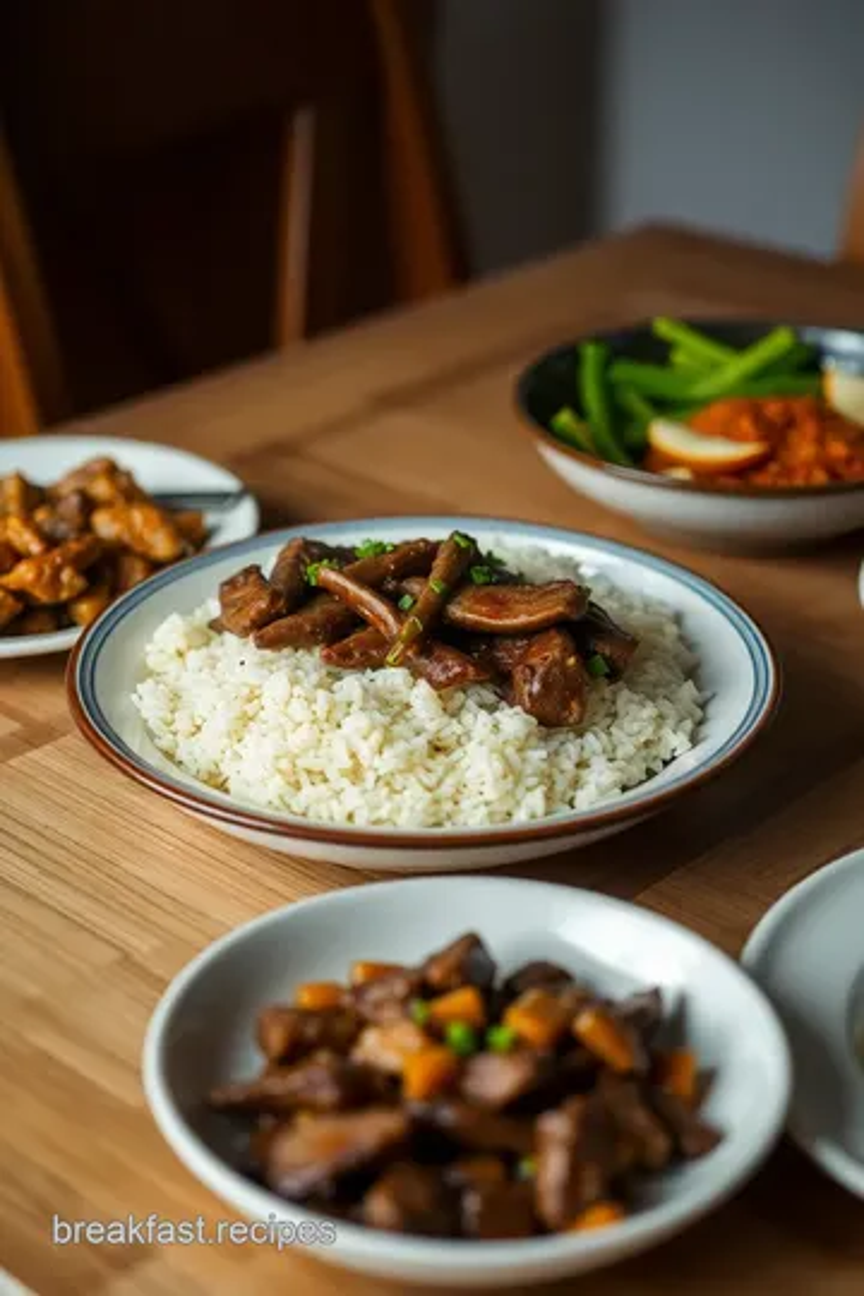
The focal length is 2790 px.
Judging from the image, the dark braised meat @ x=464, y=1100 is about 5.7 in long.
At its longest, the white rice @ x=414, y=728 measures roughly 7.8 in.
In reality, the green bean @ x=598, y=402 is 0.5 in wide.
The real-world length of the plate rim @ x=428, y=836 comes to approximately 10.1 in.
Of the two, the plate rim @ x=428, y=836 and the dark braised meat @ x=464, y=1100, the one nearest the camera is the dark braised meat.
The range from the camera to the green bean @ x=598, y=402 is 53.0 in.
